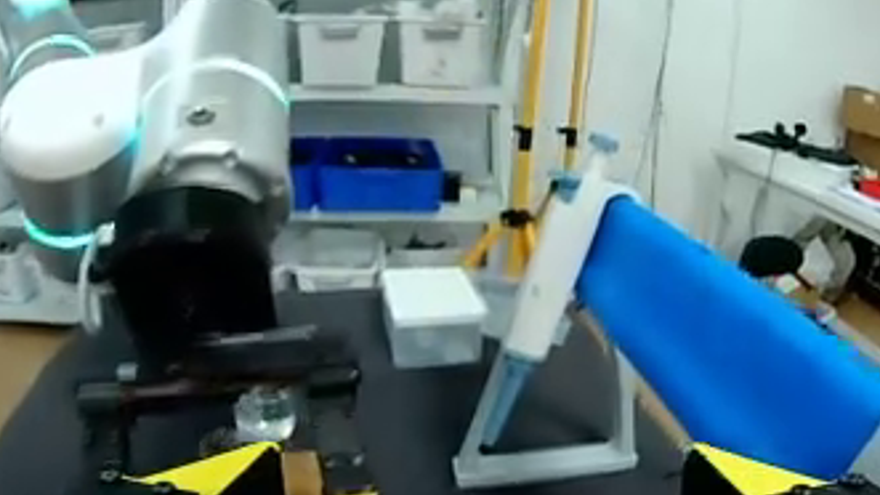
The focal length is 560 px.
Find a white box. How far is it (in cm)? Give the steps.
Pixel: (432, 304)
Edges: (387, 320), (485, 312)
Span in the image = √((485 - 387)² + (320 - 312)²) = 98 px
True span ≈ 10.8 cm
Depth = focal length · true span / span in the image = 560 · 10.8 / 98 = 61.7 cm
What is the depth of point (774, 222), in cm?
285.3
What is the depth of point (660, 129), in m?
2.60
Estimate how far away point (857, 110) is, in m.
2.58
